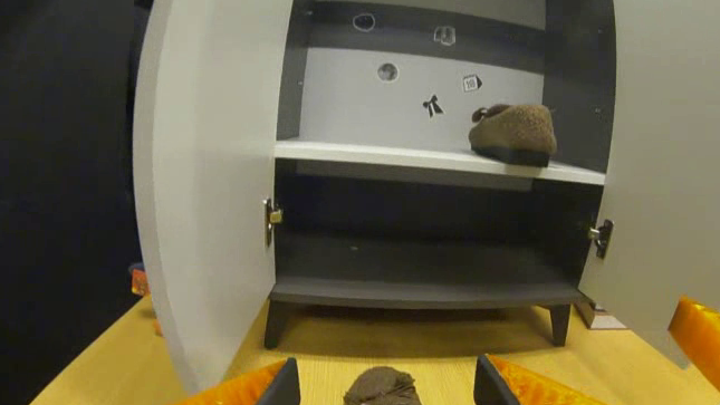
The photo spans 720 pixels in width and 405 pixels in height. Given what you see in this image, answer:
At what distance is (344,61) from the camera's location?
636 mm

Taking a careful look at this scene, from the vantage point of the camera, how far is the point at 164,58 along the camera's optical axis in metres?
0.161

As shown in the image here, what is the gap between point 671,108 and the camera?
0.279 metres

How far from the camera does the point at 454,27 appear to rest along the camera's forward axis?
0.609 meters

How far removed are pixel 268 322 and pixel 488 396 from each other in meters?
0.415

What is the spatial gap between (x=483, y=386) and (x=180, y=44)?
0.827 feet

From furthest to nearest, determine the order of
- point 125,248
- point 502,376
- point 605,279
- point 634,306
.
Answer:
point 125,248 → point 605,279 → point 634,306 → point 502,376

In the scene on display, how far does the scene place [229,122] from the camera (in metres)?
0.277

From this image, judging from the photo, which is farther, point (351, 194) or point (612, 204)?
point (351, 194)

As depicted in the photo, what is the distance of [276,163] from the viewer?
44.3 centimetres

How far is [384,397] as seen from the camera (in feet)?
0.973

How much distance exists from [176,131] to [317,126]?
49.6cm

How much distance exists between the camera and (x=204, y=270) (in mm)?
252

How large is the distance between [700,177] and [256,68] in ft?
1.543

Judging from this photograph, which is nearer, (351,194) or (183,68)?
(183,68)

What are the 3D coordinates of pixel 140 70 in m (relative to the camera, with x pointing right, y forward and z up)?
(-0.122, 0.156, 0.081)

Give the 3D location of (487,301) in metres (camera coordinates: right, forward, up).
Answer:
(0.169, 0.440, -0.152)

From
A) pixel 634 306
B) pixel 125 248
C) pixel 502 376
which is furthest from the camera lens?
pixel 125 248

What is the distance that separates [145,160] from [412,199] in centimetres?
55.3

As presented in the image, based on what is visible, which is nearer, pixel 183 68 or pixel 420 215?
pixel 183 68

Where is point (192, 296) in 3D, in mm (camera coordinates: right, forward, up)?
(-123, 231, -75)

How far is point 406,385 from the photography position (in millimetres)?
314

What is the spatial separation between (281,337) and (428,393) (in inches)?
9.33
